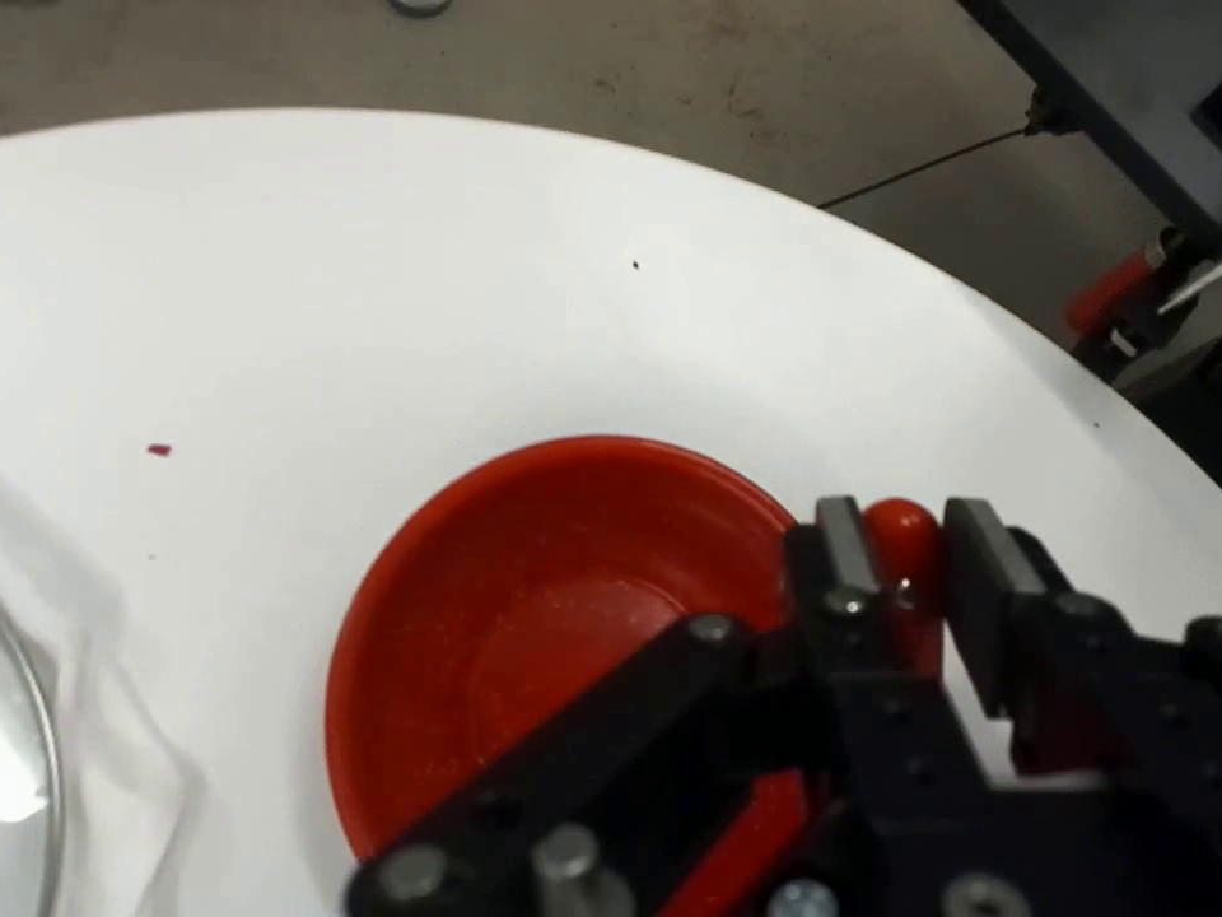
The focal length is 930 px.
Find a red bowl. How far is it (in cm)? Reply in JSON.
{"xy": [602, 536], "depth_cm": 32.4}
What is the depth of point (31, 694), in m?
0.300
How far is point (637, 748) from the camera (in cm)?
9.7
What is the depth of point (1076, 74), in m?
0.363
